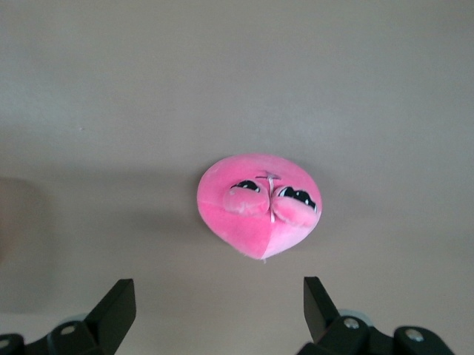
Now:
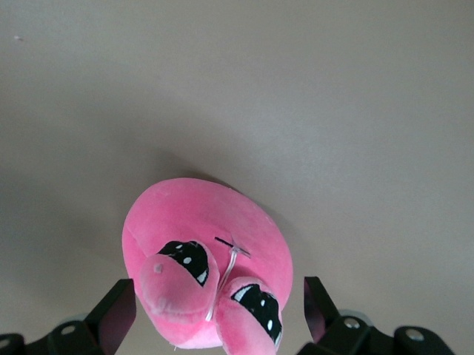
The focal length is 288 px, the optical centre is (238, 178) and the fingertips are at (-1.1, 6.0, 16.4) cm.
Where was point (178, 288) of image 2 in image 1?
[247, 196]
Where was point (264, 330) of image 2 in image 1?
[304, 204]
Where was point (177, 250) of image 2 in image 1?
[237, 185]
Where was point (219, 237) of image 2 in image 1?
[258, 176]
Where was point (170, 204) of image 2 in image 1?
[221, 173]
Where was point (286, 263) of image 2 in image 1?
[307, 178]
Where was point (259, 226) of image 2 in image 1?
[279, 163]
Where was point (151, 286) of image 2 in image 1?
[233, 200]
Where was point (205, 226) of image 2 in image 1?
[247, 174]
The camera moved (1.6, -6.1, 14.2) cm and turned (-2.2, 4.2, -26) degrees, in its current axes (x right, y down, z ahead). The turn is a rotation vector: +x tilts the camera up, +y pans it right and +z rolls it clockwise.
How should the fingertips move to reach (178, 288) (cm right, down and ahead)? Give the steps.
Same point in image 1: (247, 196)
Lens distortion: small
Without the rotation = (247, 196) rotated by (2.2, -4.2, 26) degrees = (220, 183)
Parallax in y = 183 - 288 = -105 px
Pixels from centre = 183 - 178 = 5 px
Depth = (focal length * move down - pixels from centre * move ahead) / parallax = (288 * (-6.1) - 5 * 14.2) / (-105) = (-1756.8 - 71) / (-105) = -1827.8 / (-105) = 17.4 cm
Right of the camera = (x - centre x) * depth / focal length = (178 - 238) * 17.4 / 288 = -3.6 cm
Down from the camera = (y - centre y) * depth / focal length = (288 - 178) * 17.4 / 288 = 6.6 cm
Offset = (right, down, depth) - fingertips = (-3.6, 6.6, 17.4) - (-1.1, 6.0, 16.4) = (-2.5, 0.6, 1.0) cm
Between the fingers? maybe
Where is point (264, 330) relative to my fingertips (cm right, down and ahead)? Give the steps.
Same point in image 1: (304, 204)
Lens distortion: small
Without the rotation = (304, 204) rotated by (2.2, -4.2, 26) degrees = (267, 214)
Parallax in y = 214 - 330 = -116 px
Pixels from centre = 214 - 178 = 36 px
Depth = (focal length * move down - pixels from centre * move ahead) / parallax = (288 * (-6.1) - 36 * 14.2) / (-116) = (-1756.8 - 511.2) / (-116) = -2268 / (-116) = 19.6 cm
Right of the camera ≈ 1.7 cm
Down from the camera ≈ 10.5 cm
Offset = (right, down, depth) - fingertips = (1.7, 10.5, 19.6) - (-1.1, 6.0, 16.4) = (2.8, 4.5, 3.2) cm
Between the fingers? no
